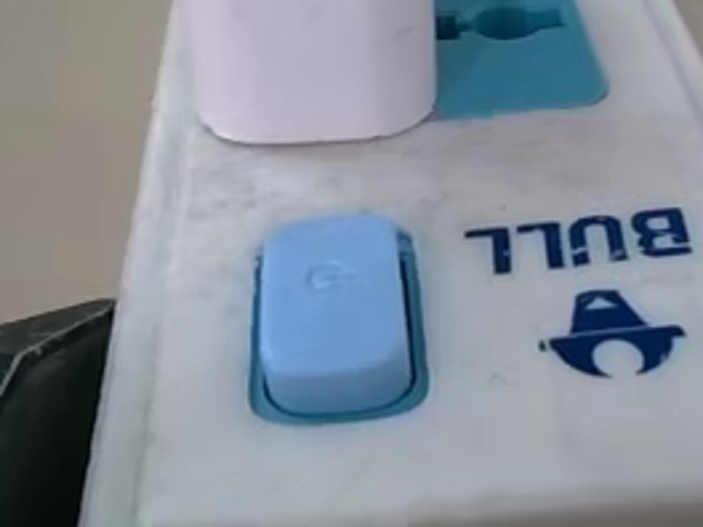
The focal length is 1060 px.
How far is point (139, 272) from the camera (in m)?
0.084
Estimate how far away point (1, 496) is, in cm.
6.8
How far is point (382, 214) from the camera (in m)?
0.088
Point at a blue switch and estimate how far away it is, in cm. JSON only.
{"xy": [336, 312], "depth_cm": 7.7}
